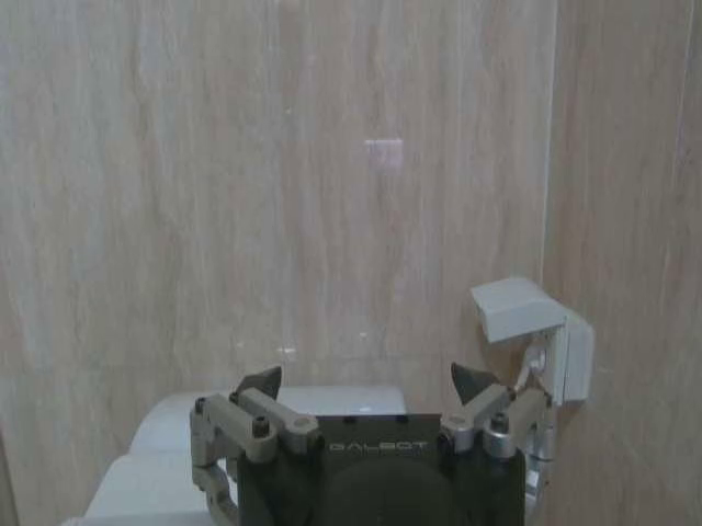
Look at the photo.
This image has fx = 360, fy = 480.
I'd like the distance from the camera to the point at 51,266. Spell it out.
Sixty-five centimetres

Estimate depth: the point at 478,462. Spell it out.
Fourteen centimetres

So how far away from us is the point at 540,104 in this picture? Spell it out.
Sixty-one centimetres

